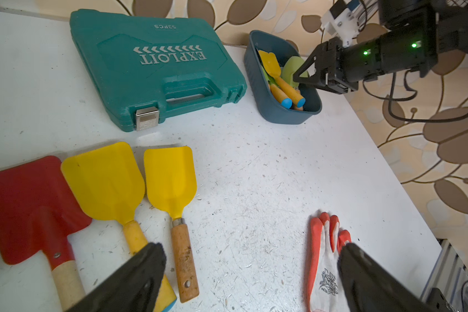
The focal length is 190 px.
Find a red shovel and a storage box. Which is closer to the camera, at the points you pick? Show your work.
Red shovel: pixel (35, 213), depth ≈ 20.2 cm
Storage box: pixel (162, 69), depth ≈ 30.3 cm
Comparison: 20.2 < 30.3
Answer: red shovel
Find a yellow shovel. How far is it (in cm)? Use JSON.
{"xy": [102, 173], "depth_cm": 24.0}
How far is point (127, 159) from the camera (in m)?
0.258
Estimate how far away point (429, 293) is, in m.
0.429
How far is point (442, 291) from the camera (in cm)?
45.4
